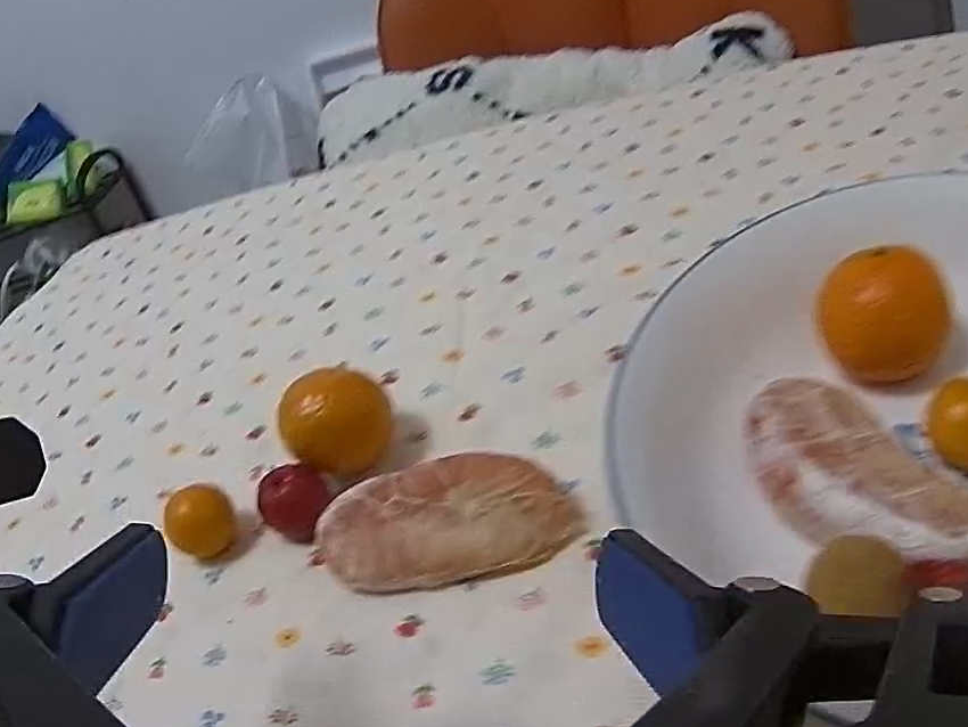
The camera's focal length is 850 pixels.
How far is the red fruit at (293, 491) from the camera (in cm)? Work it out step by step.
True size ≈ 2.2 cm
Opposite edges: (276, 530), (305, 467)
Apparent size = sqrt((305 - 276)^2 + (530 - 467)^2) = 69 px
Depth = focal length * true size / apparent size = 850 * 2.2 / 69 = 27.1 cm
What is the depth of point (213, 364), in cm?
38.5
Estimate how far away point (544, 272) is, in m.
0.35
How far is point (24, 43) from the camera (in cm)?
178.2
